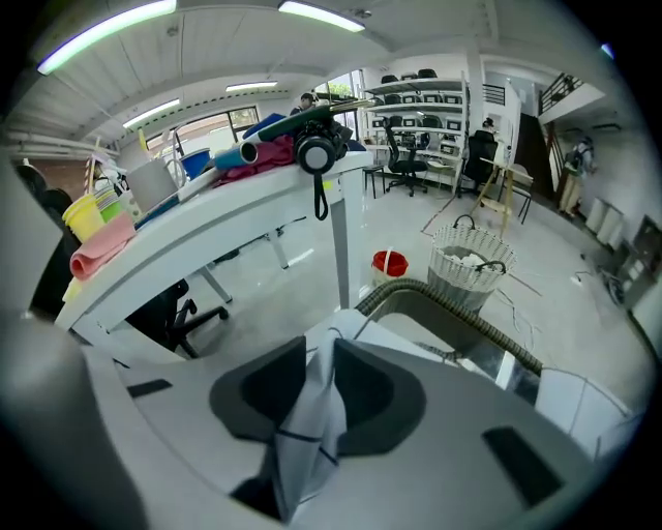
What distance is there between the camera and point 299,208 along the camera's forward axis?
22.8cm

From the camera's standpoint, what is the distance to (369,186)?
2522 mm

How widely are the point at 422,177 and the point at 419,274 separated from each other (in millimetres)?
2315

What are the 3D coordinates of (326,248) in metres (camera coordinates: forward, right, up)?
(1.387, 0.057, 0.156)

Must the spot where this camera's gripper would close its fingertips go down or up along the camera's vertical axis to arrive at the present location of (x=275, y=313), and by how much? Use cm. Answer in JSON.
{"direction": "down", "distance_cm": 24.7}

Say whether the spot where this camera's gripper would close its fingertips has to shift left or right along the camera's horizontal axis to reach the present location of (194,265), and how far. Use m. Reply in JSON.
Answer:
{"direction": "left", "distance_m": 0.155}

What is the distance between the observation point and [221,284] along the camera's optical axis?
1254 millimetres

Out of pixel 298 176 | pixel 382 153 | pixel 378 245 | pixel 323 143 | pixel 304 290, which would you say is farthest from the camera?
pixel 382 153

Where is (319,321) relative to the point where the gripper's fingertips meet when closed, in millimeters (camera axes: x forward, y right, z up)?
(774, 2, -267)

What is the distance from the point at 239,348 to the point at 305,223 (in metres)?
1.467

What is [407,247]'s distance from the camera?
1232 mm

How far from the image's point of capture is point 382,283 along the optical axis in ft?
2.746

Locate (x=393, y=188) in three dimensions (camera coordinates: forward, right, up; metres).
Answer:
(2.387, 1.267, 1.334)

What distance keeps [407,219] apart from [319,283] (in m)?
1.255

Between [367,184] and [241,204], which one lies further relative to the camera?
[367,184]

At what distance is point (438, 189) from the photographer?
2.218m

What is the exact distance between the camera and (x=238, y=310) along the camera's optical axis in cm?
102.1

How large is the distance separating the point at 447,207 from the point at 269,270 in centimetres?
234.4

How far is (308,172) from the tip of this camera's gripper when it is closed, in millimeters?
162

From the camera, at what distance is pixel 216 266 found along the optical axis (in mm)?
1470

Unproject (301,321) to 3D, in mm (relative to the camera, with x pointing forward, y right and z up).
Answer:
(897, -109, -327)

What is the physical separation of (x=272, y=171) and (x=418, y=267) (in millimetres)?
1174

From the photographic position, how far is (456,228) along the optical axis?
680 millimetres

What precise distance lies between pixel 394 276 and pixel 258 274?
1036 mm

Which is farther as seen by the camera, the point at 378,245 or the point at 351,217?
the point at 378,245

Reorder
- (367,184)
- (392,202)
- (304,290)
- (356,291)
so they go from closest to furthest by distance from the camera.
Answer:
1. (356,291)
2. (304,290)
3. (392,202)
4. (367,184)

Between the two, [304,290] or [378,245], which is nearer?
[304,290]
